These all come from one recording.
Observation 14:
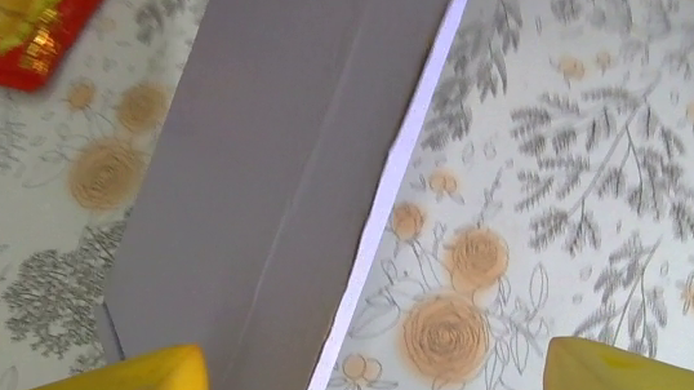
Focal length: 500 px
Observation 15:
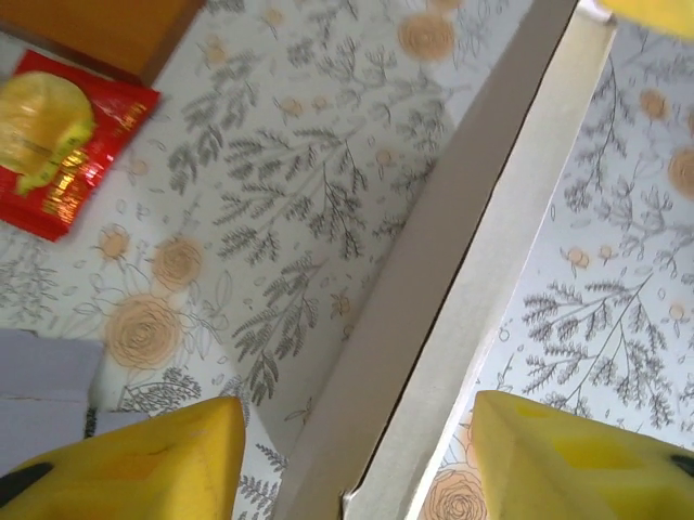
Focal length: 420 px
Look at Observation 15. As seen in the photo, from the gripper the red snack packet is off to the left.
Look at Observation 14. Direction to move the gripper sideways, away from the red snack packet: right.
